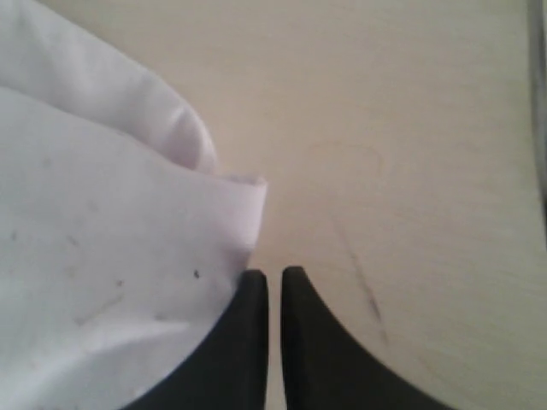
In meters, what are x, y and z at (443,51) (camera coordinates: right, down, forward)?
(0.051, -0.040, 0.127)

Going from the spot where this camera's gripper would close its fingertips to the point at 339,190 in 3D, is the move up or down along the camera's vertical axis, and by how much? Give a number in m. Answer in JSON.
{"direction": "up", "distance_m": 0.030}

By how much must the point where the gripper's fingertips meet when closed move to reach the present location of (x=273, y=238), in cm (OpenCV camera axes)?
(0.1, -1.4, 2.4)

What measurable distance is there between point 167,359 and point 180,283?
0.03 metres

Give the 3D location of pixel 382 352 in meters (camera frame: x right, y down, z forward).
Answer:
(0.038, 0.057, 0.146)

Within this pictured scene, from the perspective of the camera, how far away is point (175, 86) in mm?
140

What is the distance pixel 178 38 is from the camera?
137 millimetres

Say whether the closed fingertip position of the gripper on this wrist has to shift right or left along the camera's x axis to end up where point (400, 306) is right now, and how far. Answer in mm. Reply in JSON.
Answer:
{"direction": "right", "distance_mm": 44}

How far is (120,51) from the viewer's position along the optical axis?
141mm

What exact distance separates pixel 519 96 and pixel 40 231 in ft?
0.51

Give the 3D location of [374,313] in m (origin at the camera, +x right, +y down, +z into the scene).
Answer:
(0.035, 0.043, 0.144)

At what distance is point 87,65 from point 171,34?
0.096ft

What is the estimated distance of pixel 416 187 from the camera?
0.442ft

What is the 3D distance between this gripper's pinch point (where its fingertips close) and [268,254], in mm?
27

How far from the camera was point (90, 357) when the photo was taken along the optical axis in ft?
0.47

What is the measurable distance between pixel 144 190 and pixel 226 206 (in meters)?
0.03

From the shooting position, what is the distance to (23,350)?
0.14 meters

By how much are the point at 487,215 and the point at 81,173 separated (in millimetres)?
131

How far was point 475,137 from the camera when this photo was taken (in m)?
0.13

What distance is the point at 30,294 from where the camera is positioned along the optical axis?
0.14 m

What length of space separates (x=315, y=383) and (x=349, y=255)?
79 mm

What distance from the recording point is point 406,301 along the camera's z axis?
0.465 feet
